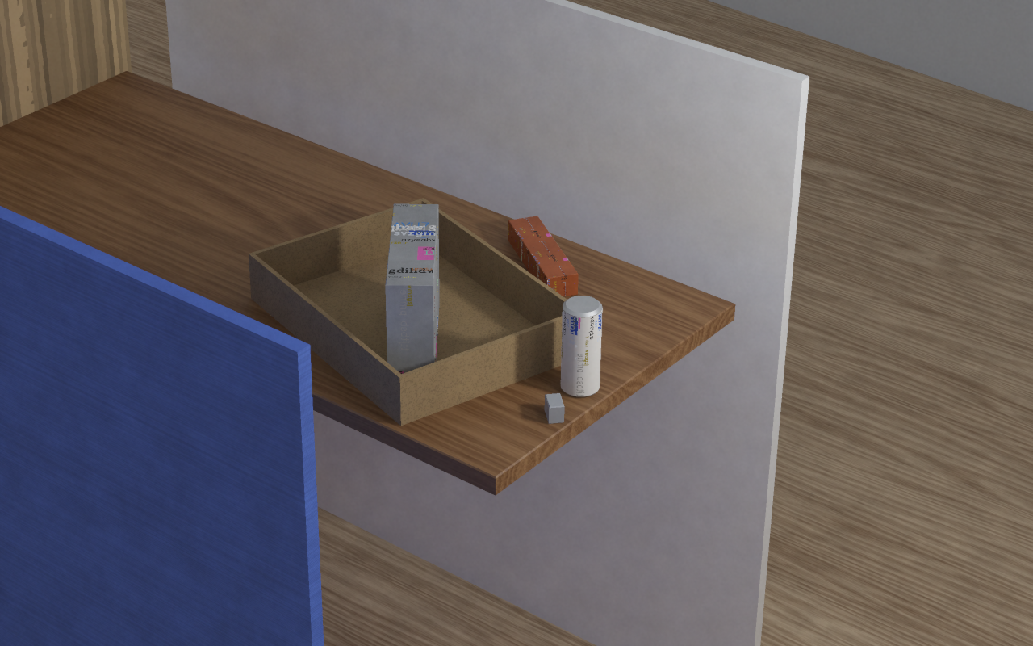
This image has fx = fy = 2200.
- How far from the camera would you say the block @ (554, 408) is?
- 290 cm.
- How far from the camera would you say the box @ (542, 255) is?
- 323 cm.
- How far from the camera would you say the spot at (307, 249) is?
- 319 cm.
